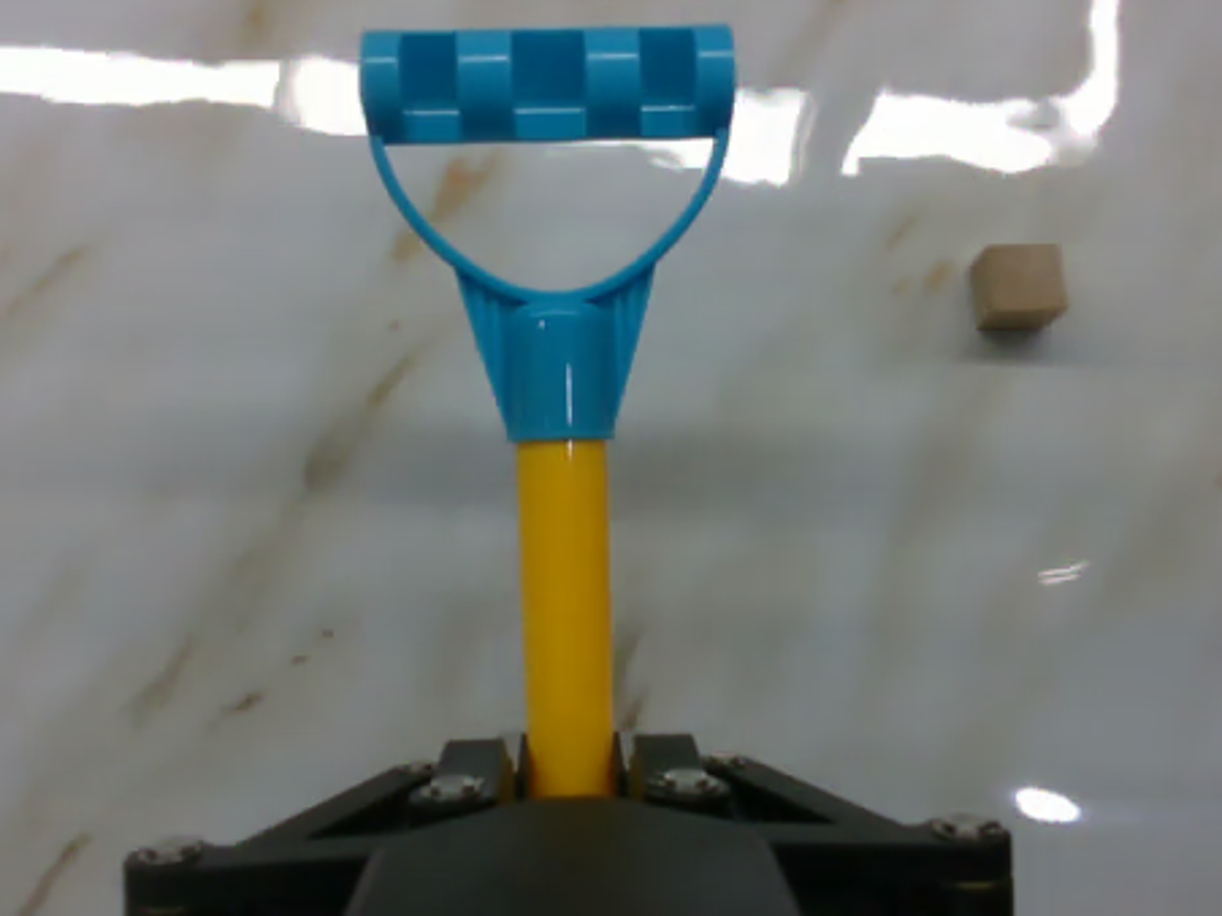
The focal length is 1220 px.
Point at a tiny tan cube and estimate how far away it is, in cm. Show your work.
Location: (1020, 269)
Endpoints: (1018, 245), (1018, 329)
Apparent span = 329 - 245 = 84 px
Physical span ≈ 2.3 cm
Depth = focal length * physical span / apparent span = 1220 * 2.3 / 84 = 33.4 cm
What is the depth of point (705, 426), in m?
0.34
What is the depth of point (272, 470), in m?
0.34
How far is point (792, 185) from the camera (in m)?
0.36
